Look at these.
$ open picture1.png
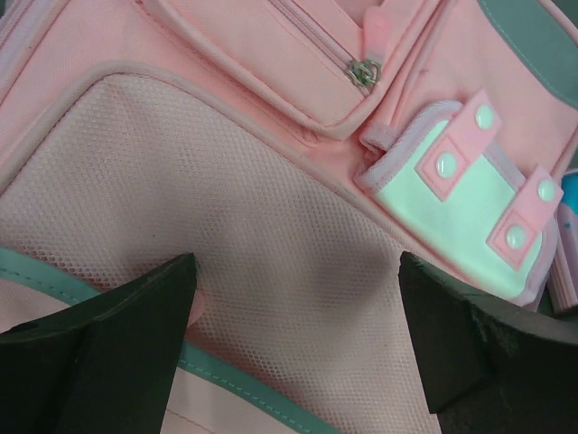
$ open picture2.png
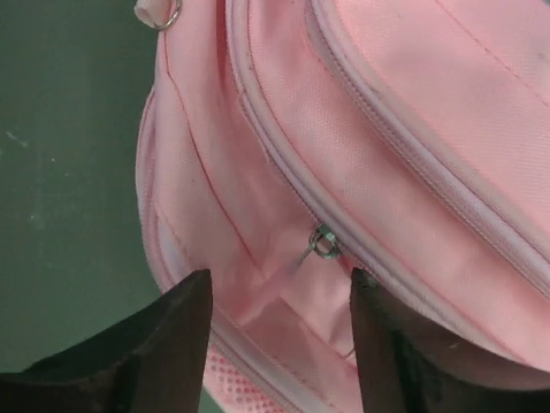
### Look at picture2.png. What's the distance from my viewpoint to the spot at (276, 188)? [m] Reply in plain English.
About 0.161 m.

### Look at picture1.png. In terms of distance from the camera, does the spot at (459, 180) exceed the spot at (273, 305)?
Yes.

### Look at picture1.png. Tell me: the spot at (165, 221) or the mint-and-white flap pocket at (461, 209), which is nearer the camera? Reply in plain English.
The spot at (165, 221) is closer.

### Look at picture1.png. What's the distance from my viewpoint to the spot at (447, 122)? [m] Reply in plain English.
Roughly 0.174 m from the viewpoint.

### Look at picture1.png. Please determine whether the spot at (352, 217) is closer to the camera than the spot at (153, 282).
No.

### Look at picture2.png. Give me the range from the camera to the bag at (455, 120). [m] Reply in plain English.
Maybe 0.156 m.

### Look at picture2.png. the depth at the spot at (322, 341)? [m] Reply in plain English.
Somewhere near 0.159 m.

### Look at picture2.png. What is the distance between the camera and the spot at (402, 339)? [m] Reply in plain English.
Depth: 0.086 m.

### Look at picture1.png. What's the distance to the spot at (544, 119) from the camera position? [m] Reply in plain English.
Approximately 0.214 m.

